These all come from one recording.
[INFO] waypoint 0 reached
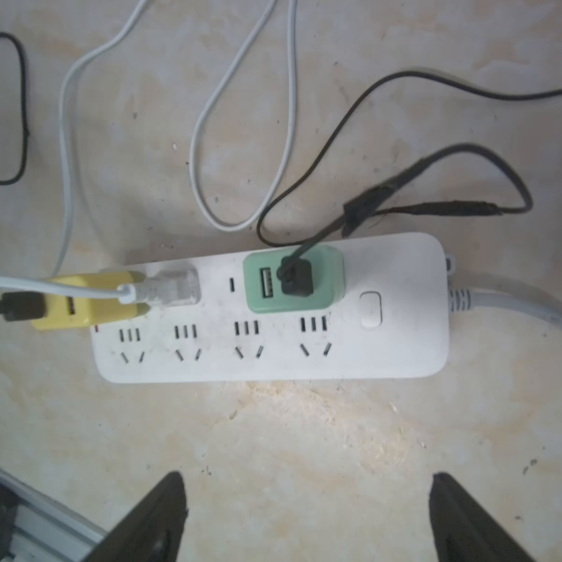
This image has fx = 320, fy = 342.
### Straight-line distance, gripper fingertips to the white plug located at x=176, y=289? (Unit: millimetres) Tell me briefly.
124 millimetres from the fingertips.

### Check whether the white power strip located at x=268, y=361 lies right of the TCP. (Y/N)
N

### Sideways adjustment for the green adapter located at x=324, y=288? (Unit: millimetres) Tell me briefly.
Estimate: 6 millimetres to the right.

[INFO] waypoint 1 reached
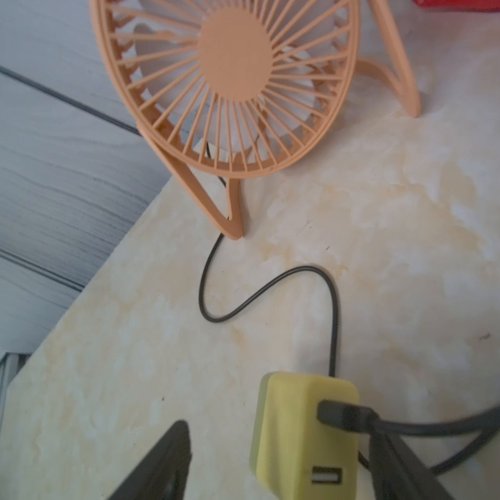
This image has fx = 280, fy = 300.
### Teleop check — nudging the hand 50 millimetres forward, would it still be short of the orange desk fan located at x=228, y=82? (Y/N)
Y

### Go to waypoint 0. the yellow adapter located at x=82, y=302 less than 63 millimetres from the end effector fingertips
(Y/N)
N

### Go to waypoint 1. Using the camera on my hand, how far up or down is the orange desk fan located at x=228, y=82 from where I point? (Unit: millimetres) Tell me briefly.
Move 99 millimetres up.

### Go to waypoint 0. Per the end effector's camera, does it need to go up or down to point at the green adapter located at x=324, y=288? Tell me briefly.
Shift up.

